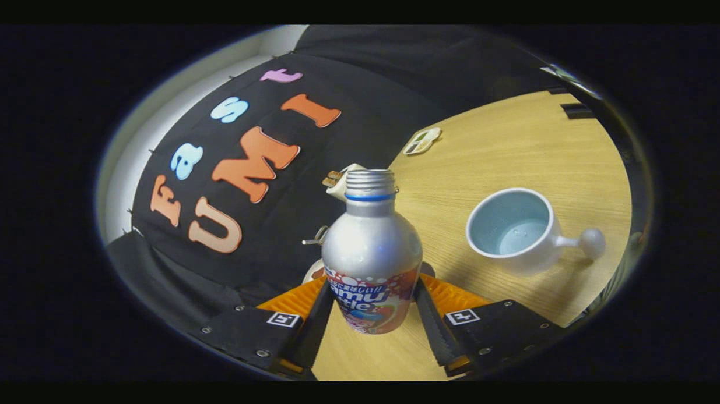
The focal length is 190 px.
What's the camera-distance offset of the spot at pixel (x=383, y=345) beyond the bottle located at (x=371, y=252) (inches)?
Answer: 3.5
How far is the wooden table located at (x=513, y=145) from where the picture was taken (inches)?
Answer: 7.9
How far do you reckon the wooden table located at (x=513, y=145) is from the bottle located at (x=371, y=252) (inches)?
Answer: 10.8
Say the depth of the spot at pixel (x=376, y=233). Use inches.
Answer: 3.8
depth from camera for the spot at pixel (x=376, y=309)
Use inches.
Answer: 4.0
